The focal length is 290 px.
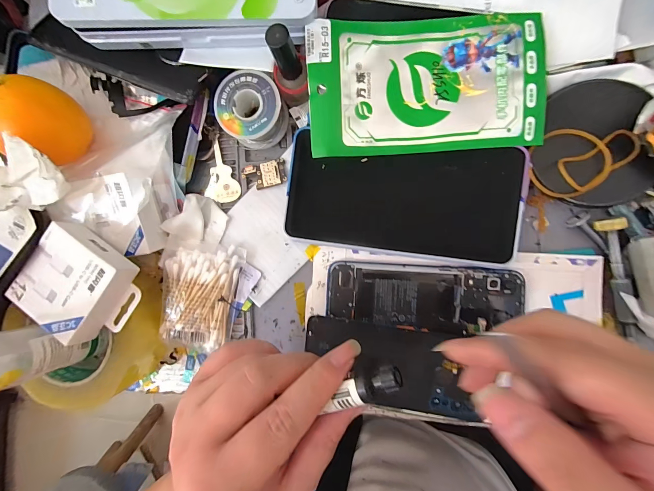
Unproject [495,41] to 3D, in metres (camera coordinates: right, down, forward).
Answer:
(0.127, -0.154, 0.218)

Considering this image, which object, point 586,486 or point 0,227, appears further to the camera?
point 0,227

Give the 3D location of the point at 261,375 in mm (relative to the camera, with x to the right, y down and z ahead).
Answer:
(-33, 66, 147)

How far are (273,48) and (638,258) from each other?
0.308 meters

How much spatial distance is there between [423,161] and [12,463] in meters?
1.854

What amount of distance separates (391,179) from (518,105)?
0.350ft

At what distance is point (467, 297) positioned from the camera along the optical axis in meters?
0.235

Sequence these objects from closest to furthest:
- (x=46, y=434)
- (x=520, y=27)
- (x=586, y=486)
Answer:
(x=586, y=486) < (x=520, y=27) < (x=46, y=434)

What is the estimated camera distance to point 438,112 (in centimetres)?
22.9

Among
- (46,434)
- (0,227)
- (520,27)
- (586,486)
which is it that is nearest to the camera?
(586,486)

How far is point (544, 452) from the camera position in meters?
0.107

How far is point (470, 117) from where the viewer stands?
22.4cm

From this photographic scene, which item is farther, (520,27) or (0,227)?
(0,227)

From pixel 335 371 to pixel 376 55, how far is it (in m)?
0.229

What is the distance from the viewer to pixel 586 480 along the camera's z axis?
0.329ft

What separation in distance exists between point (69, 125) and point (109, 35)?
0.080 metres

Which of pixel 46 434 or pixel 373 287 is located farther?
pixel 46 434

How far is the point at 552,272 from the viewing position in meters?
0.235

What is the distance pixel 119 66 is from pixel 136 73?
0.68 inches

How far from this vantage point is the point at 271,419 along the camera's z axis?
13.6 cm

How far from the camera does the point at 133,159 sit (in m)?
0.232

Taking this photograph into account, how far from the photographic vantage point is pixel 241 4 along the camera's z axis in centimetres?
20.5

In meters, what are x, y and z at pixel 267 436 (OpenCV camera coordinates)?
(-0.028, 0.088, 0.132)
